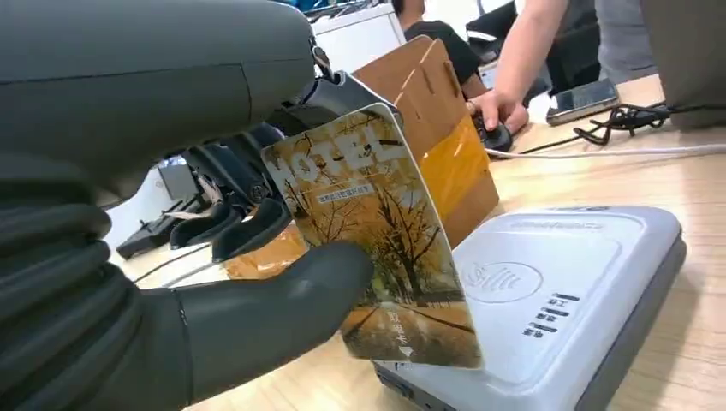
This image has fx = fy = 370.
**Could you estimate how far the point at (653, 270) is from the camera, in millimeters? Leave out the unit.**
168

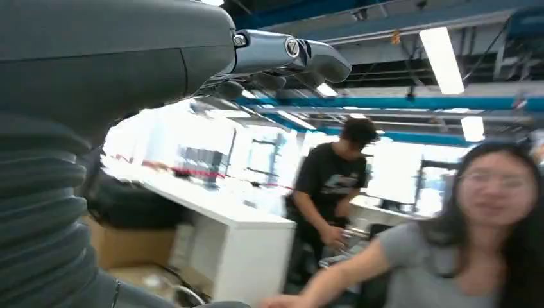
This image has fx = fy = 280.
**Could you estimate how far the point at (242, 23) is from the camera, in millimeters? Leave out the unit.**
3009

